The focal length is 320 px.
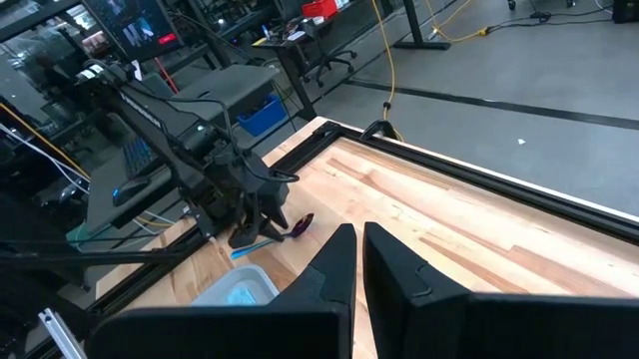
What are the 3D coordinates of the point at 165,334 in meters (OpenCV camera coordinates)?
(-0.017, 0.017, 0.034)

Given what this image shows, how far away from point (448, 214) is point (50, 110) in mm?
3582

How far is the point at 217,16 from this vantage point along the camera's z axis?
3.18 meters

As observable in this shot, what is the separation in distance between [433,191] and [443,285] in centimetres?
54.9

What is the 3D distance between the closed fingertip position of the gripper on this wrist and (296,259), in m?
0.51

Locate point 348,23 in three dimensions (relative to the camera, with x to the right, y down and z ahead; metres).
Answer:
(0.282, -1.966, 4.040)

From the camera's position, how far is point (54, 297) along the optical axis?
0.64 m

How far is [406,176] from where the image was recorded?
25.48 inches

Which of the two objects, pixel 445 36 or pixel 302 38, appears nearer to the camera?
pixel 302 38

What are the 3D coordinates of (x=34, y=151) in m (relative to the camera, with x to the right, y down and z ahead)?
(-2.604, -0.259, 2.853)

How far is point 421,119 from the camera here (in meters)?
2.36

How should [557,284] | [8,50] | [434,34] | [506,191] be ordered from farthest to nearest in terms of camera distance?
[434,34], [8,50], [506,191], [557,284]

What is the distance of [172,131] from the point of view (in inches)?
21.02

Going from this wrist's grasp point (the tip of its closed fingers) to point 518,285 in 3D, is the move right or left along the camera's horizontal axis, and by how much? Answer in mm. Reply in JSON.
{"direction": "right", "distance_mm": 232}

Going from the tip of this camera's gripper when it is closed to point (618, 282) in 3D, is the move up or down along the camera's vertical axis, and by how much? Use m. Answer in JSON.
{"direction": "down", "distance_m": 0.098}

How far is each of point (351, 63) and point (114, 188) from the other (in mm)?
3149

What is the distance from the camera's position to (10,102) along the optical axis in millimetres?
2665

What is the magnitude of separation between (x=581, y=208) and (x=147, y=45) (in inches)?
48.40

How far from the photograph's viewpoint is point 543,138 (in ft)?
5.69

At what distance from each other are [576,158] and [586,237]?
1453 mm

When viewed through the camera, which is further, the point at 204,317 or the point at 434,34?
the point at 434,34

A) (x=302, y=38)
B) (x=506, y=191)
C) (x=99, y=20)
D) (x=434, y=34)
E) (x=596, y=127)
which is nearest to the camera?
(x=506, y=191)

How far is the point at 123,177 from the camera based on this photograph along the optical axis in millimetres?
1144

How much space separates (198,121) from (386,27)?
425.5 cm

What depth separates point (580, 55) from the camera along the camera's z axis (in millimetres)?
2150

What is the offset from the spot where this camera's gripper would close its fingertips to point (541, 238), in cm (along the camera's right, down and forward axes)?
(28.3, 6.2, 32.8)

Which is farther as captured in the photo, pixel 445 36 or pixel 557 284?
pixel 445 36
